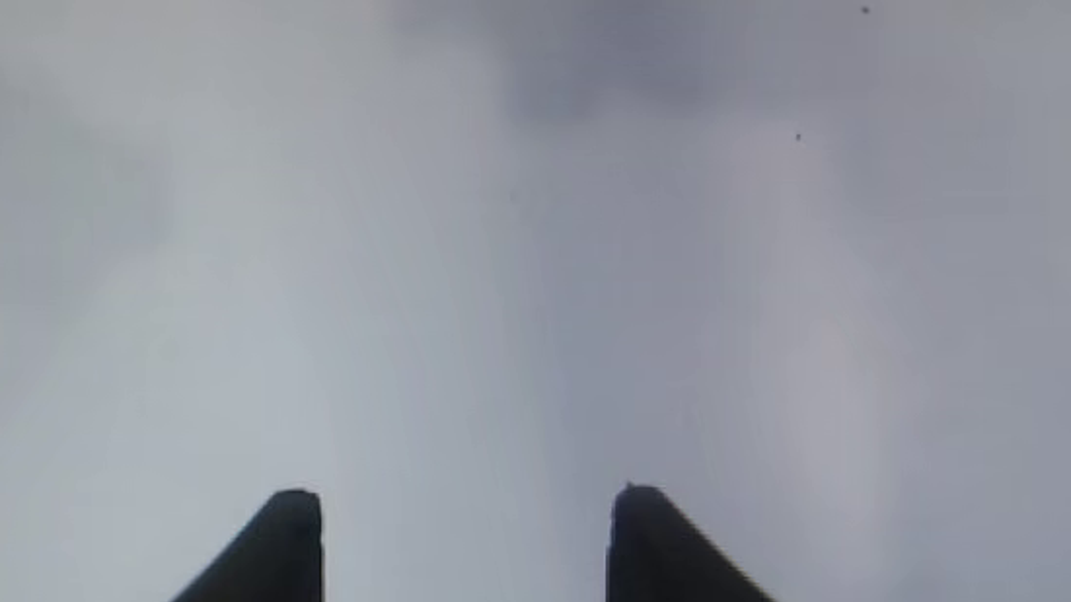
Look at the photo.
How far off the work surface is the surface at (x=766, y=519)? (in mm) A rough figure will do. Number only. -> 0
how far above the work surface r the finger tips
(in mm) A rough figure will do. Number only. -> 160
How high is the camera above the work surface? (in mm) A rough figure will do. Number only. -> 275
